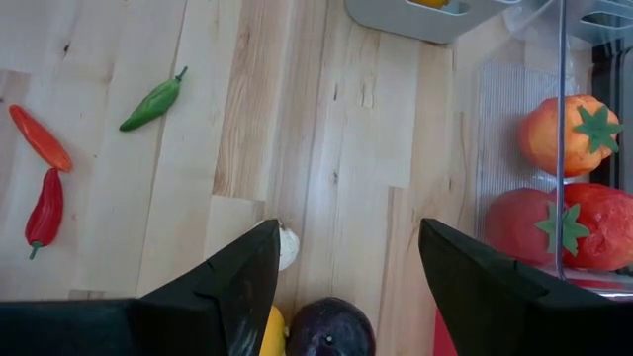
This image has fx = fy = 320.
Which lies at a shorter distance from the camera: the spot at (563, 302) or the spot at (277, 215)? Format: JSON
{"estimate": "spot at (563, 302)"}
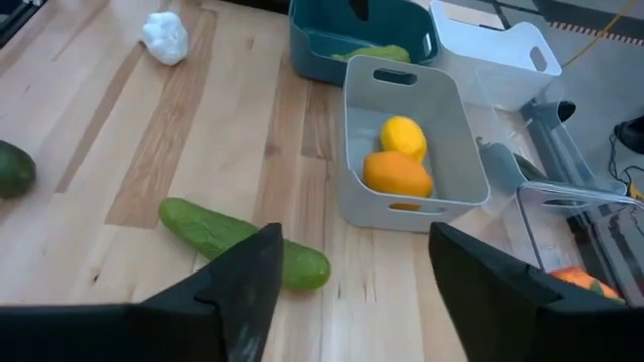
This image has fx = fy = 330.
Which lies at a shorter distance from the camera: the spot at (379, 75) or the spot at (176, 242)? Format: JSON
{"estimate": "spot at (176, 242)"}
